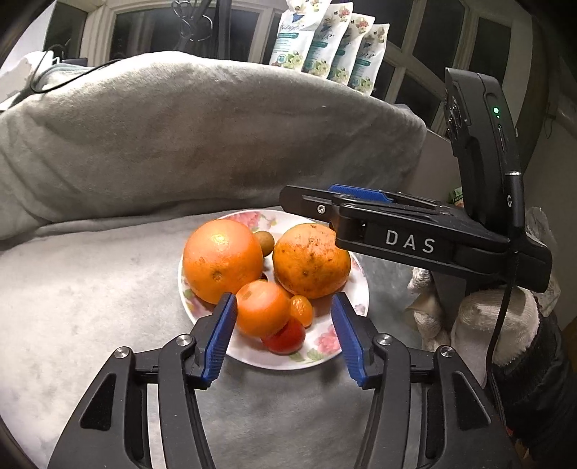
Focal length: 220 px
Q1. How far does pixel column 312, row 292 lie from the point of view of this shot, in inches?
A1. 7.5 inches or so.

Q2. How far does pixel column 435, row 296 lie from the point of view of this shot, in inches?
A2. 4.9 inches or so.

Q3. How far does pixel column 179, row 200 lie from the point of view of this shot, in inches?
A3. 10.0 inches or so.

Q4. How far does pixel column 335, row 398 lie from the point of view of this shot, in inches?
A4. 5.7 inches or so.

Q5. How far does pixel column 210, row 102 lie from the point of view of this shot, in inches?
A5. 7.3 inches or so.

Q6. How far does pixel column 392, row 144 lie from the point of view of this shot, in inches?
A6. 13.3 inches or so.

